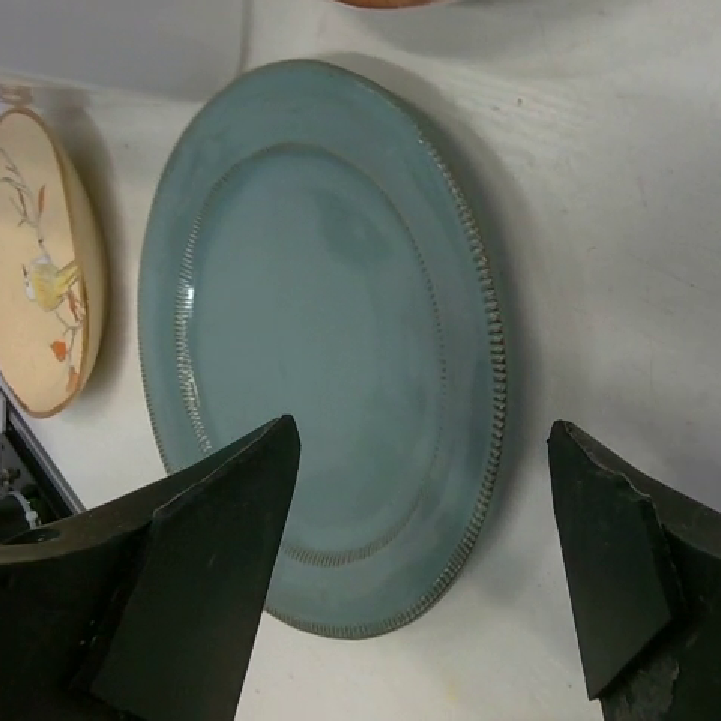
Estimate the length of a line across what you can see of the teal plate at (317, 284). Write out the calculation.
Actual size ≈ 21.6 cm
Edges: (283, 63), (361, 636)
Apparent size = sqrt((361 - 283)^2 + (636 - 63)^2) = 578 px
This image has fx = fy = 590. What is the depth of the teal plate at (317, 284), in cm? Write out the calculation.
Distance = focal length * actual size / apparent size = 590 * 21.6 / 578 = 22.0 cm
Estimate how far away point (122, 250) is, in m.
0.35
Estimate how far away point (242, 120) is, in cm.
23.5
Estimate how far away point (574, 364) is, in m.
0.17
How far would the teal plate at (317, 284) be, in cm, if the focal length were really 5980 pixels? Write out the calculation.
Distance = focal length * actual size / apparent size = 5980 * 21.6 / 578 = 223.5 cm
